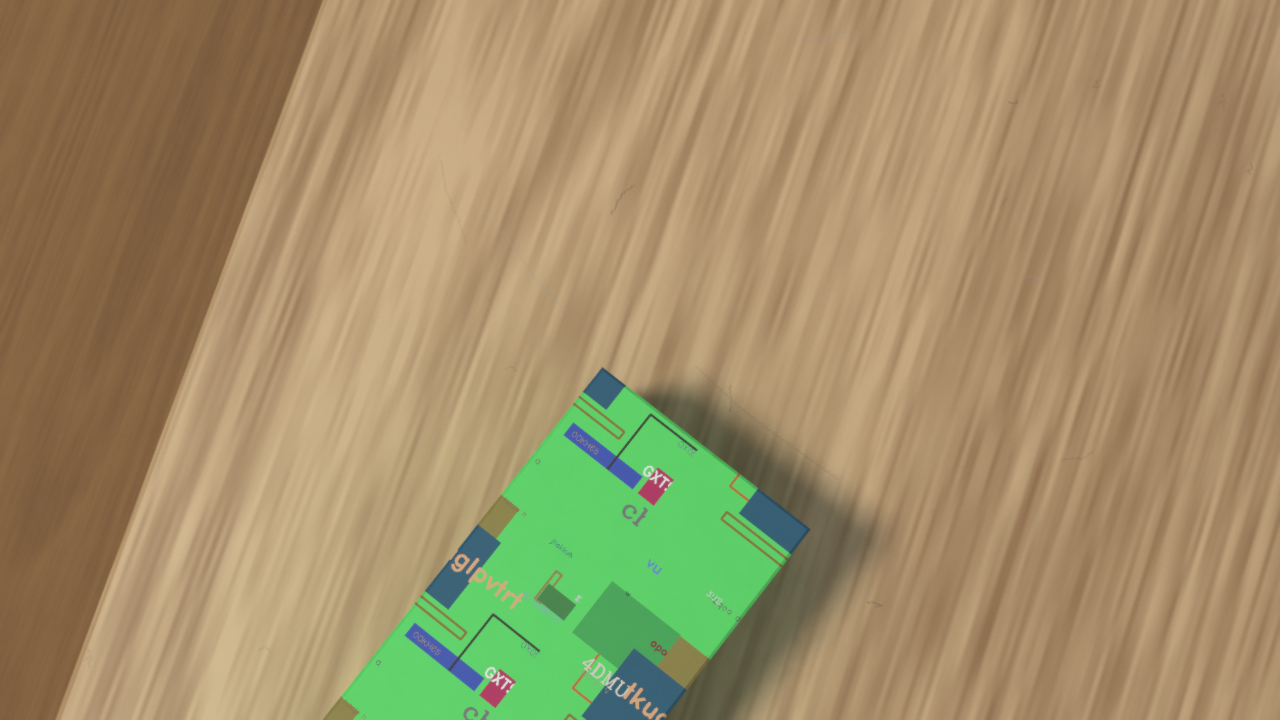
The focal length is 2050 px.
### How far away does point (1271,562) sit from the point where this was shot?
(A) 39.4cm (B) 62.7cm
(B) 62.7cm

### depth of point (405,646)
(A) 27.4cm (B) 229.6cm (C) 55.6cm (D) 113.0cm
(C) 55.6cm

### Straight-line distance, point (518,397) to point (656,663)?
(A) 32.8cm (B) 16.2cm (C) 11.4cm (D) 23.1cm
(C) 11.4cm

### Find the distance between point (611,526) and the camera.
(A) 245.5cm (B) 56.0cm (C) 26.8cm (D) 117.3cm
(B) 56.0cm

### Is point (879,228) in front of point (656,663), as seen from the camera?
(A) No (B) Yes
(A) No

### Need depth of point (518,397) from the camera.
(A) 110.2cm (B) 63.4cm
(B) 63.4cm

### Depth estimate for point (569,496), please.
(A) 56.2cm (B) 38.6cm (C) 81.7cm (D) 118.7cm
(A) 56.2cm

